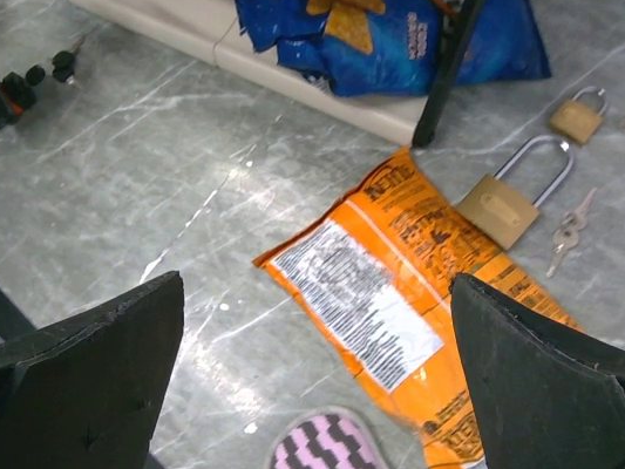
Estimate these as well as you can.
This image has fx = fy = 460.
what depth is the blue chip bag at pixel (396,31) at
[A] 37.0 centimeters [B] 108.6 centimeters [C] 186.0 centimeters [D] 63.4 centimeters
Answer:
A
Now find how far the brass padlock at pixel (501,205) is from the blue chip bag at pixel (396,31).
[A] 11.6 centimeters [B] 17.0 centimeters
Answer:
B
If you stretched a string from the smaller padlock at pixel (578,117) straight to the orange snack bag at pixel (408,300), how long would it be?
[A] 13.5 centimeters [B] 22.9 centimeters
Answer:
B
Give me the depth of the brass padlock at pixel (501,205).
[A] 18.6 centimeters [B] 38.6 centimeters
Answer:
B
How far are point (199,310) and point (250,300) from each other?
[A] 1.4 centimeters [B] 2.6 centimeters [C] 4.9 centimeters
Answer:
C
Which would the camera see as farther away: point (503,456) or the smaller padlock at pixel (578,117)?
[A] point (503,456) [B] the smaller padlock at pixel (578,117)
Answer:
B
